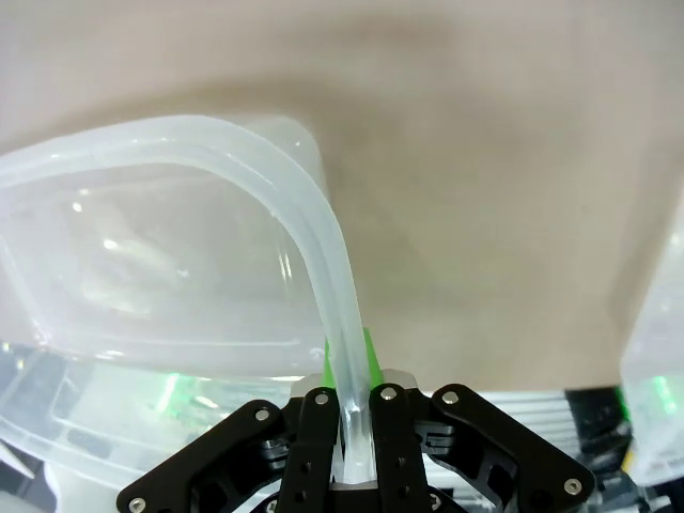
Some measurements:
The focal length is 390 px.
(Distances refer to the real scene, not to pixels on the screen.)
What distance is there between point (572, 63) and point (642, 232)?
10.9 cm

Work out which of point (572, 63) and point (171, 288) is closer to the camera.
point (572, 63)

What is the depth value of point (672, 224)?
17.1 cm

